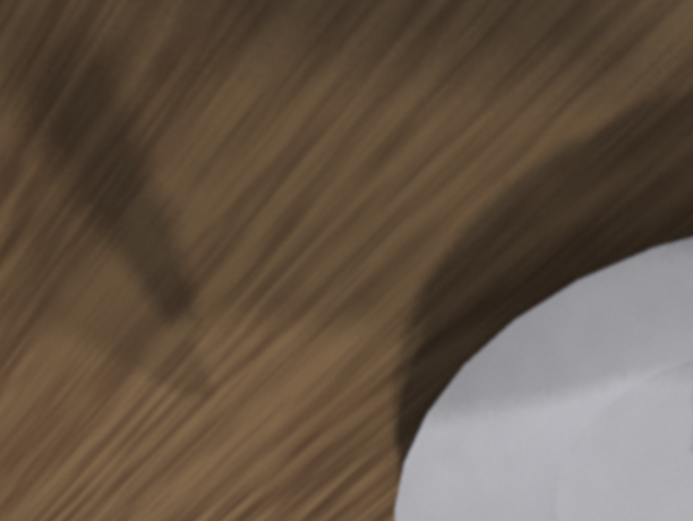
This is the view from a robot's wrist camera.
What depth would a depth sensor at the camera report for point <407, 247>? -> 13.7 cm
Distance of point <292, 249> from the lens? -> 14.2 cm
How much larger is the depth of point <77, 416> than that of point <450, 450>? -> 3.3 cm
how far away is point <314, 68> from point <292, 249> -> 3.4 cm
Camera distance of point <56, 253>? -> 15.2 cm
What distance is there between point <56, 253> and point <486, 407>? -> 8.4 cm
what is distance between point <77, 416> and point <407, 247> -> 8.3 cm
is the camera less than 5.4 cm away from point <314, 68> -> No
